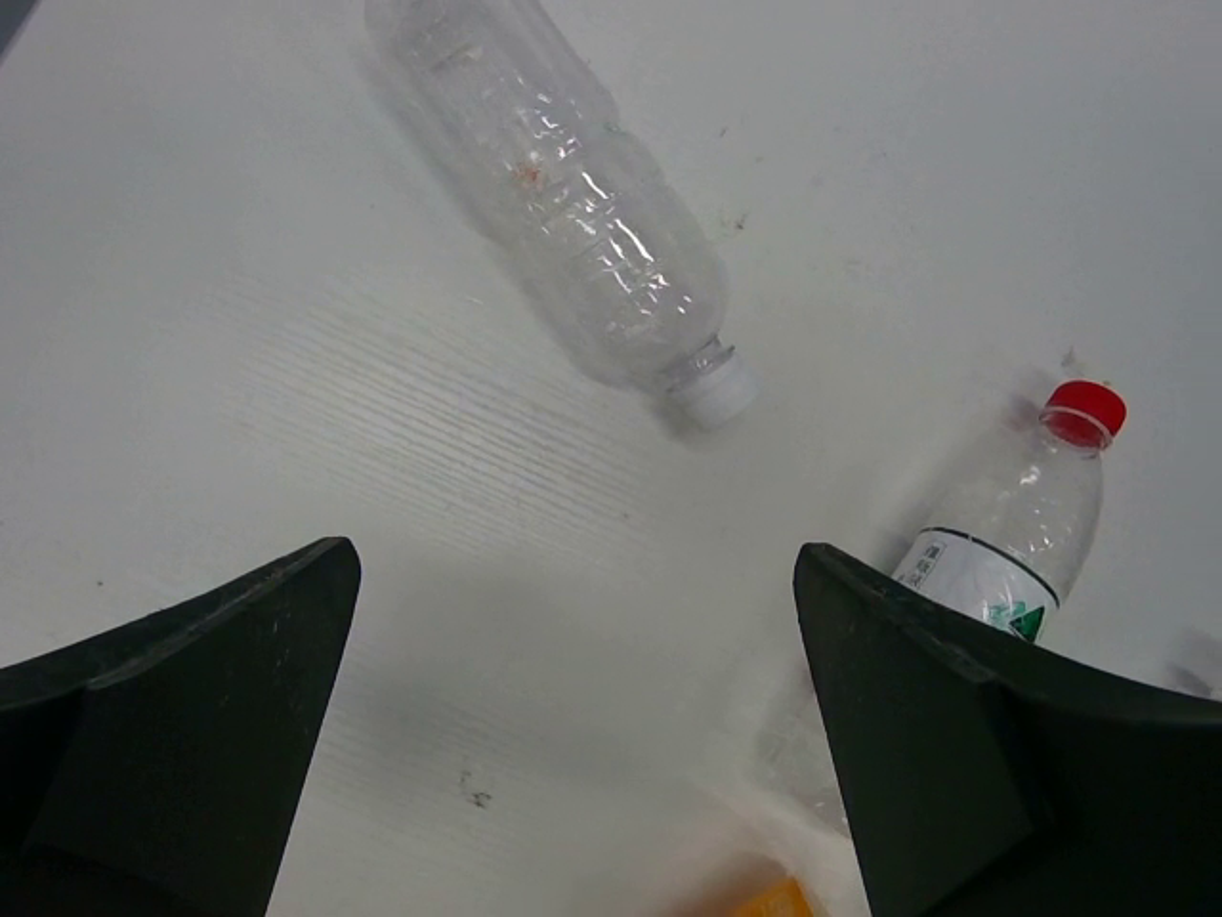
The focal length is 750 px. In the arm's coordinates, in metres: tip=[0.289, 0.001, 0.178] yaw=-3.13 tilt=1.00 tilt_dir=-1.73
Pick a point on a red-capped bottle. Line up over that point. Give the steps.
Red-capped bottle: at (1022, 516)
Spot straight below the gripper: (490, 548)
Gap right in the picture ~ 0.216 m
Gap up in the picture ~ 0.013 m
Picture right, in the arm's axes = (cos(yaw), sin(yaw)) = (cos(-3.13), sin(-3.13)) = (-1.000, -0.012)
Picture up, in the arm's axes = (-sin(yaw), cos(yaw)) = (0.012, -1.000)
Move = gap right * picture right + gap up * picture up = 0.216 * (-1.000, -0.012) + 0.013 * (0.012, -1.000) = (-0.216, -0.016) m
Goal = tip + move = (0.289, 0.001) + (-0.216, -0.016) = (0.073, -0.015) m
Distance to move = sqrt((-0.216)**2 + (-0.016)**2) = 0.217 m
Lined up to begin with (within 0.02 m)? 0.217 >= 0.02, so no
